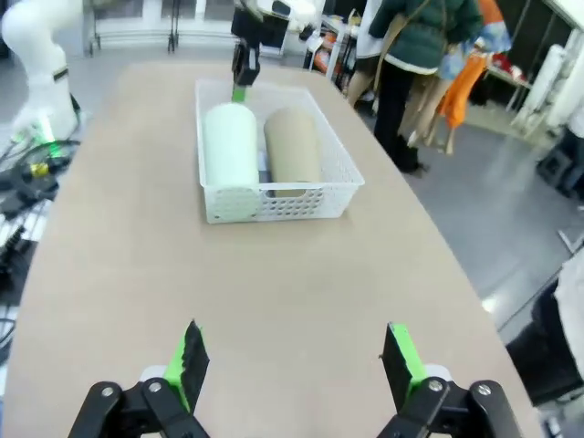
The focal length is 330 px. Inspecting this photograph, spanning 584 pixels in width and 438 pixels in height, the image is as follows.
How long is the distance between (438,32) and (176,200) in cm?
179.6

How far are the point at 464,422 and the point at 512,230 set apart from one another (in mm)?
2671

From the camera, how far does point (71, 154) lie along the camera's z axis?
649 mm

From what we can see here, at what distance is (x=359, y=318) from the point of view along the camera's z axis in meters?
0.366

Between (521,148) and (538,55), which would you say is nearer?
(521,148)

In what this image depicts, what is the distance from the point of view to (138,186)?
1.453 ft

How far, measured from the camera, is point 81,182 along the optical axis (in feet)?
1.391

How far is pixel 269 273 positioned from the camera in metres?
0.387

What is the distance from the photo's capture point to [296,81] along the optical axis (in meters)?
0.839

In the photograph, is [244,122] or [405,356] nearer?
[405,356]

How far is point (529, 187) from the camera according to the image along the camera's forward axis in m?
2.833

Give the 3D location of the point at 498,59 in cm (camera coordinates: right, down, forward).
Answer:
(314.5, -260.2, 387.8)

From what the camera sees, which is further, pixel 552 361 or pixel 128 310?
pixel 552 361

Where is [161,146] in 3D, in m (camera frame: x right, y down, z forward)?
(-0.224, -0.142, 0.522)

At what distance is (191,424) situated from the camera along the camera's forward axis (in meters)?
0.074

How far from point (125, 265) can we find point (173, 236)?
72 millimetres

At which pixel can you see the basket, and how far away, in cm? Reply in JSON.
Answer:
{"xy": [274, 202], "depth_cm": 41.7}

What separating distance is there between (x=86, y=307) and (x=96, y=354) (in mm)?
57
